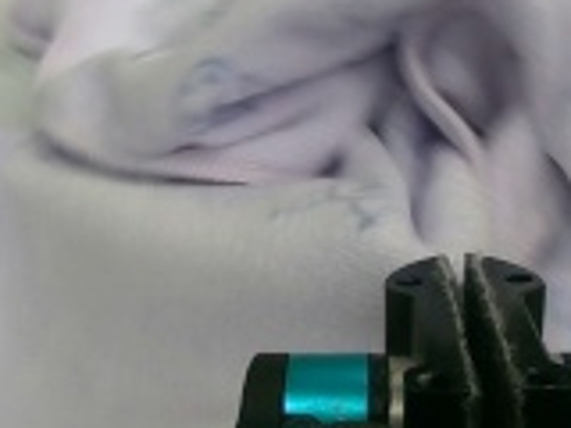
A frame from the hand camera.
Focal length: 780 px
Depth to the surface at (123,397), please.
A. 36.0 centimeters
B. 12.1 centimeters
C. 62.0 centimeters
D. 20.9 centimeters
D
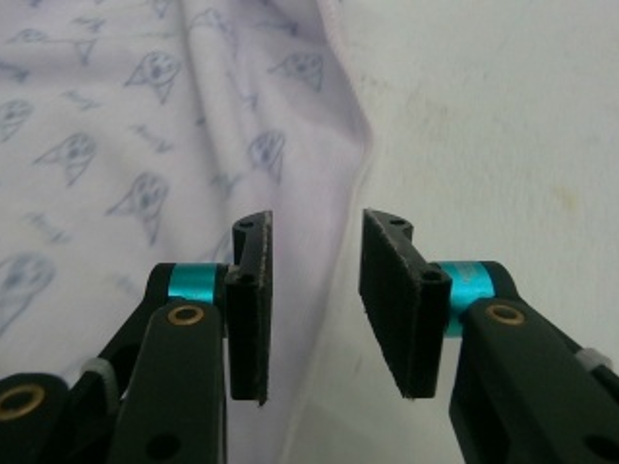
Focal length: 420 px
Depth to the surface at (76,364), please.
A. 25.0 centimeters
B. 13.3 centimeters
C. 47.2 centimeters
B
